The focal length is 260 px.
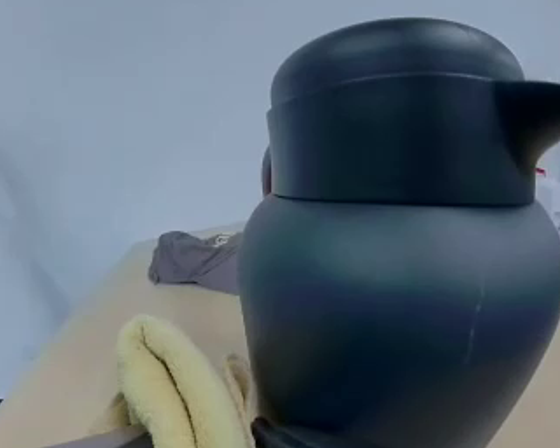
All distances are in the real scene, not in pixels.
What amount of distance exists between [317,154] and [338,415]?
3.72 inches

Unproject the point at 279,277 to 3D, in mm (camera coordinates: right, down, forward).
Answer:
(0, 17, 85)

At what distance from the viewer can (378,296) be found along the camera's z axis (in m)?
0.068

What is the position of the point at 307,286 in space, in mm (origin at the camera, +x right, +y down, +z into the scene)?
(8, 18, 78)

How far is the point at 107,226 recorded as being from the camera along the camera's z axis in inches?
33.05

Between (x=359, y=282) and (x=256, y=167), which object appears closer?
(x=359, y=282)

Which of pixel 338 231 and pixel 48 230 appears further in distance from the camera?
pixel 48 230

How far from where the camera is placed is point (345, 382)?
0.246ft

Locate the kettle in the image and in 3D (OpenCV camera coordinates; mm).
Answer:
(401,261), at (31, 8, 67)

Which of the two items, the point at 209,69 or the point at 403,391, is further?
the point at 209,69

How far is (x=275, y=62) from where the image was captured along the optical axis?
0.881m

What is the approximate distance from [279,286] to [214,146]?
0.880 meters

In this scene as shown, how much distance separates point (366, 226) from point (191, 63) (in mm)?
959

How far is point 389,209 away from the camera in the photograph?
7.2 centimetres

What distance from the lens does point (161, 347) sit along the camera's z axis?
7.9 centimetres

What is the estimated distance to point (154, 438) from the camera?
64mm

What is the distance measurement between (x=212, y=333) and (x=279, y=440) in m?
0.257

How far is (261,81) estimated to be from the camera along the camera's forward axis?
0.885 m
